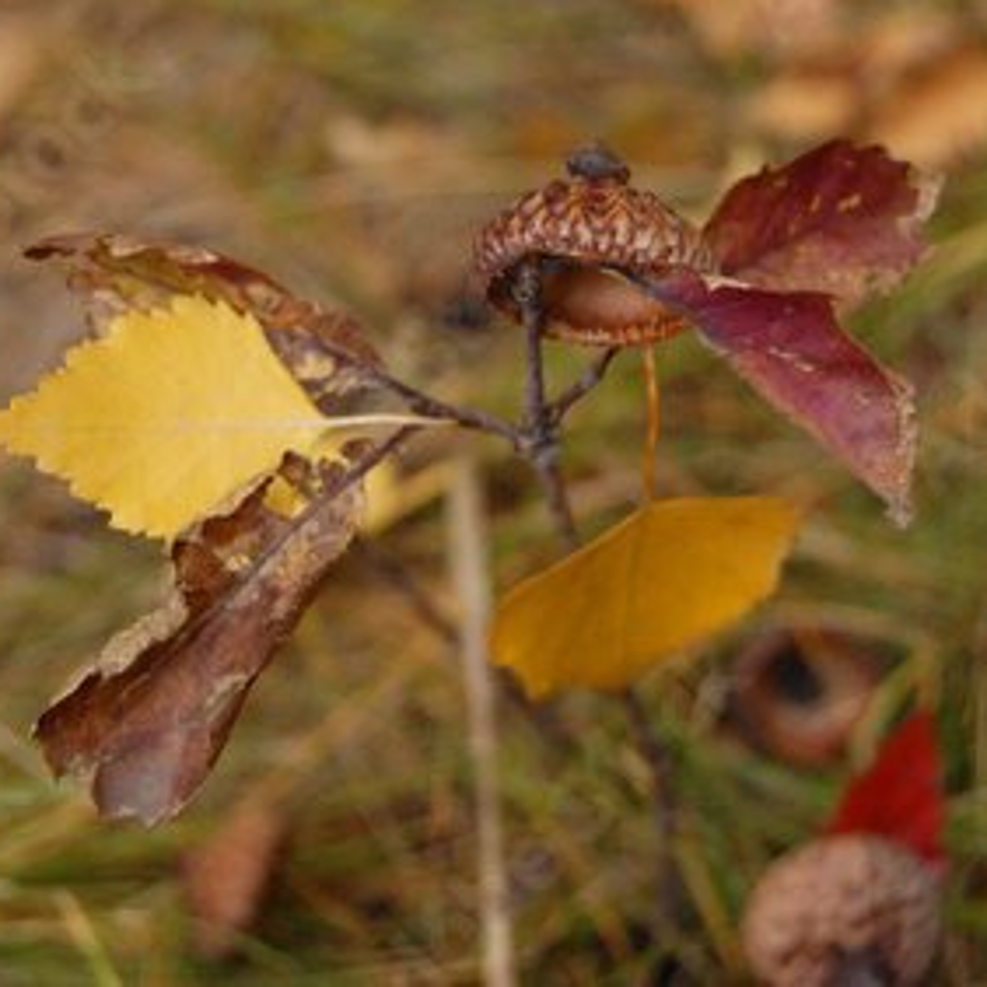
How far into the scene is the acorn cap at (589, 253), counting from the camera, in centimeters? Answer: 15.9 centimeters
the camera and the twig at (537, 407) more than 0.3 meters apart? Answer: nope
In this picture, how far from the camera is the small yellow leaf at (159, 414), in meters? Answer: 0.174 meters
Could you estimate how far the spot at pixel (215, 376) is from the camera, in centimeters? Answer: 17.5 centimeters
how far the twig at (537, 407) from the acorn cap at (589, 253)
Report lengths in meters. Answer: 0.023 meters
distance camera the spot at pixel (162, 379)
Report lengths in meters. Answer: 0.174 meters
